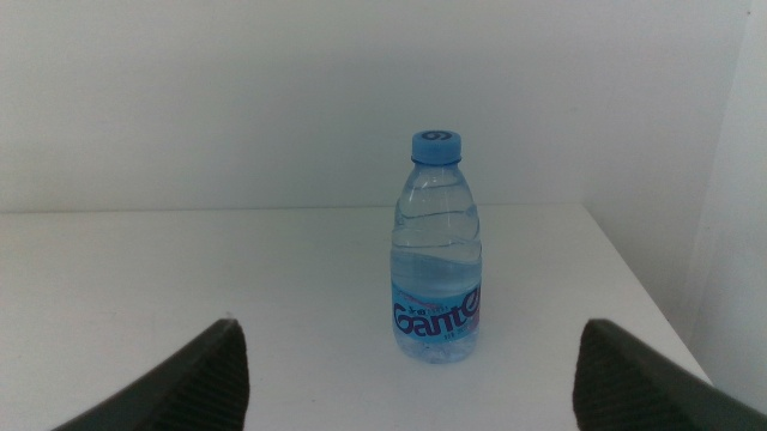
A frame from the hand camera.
the blue cap width estimate	3.0 cm
the bottle measured width	6.1 cm
the bottle z-depth	35.4 cm
true length of the bottle	16.3 cm
